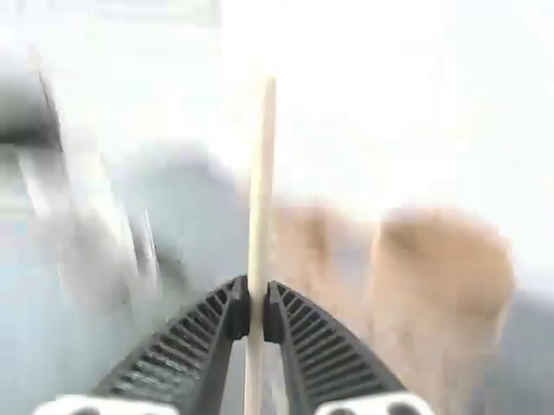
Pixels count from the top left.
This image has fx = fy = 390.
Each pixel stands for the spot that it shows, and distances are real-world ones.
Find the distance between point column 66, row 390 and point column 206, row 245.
0.242 m
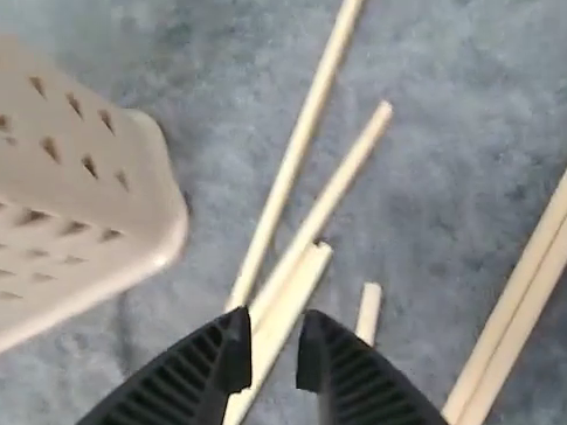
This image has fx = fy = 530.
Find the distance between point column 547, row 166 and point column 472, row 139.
0.023 m
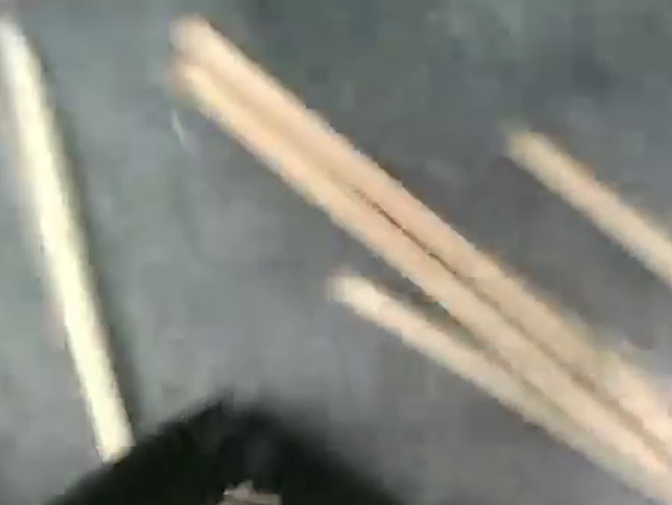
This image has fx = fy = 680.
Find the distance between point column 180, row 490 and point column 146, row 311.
0.045 m
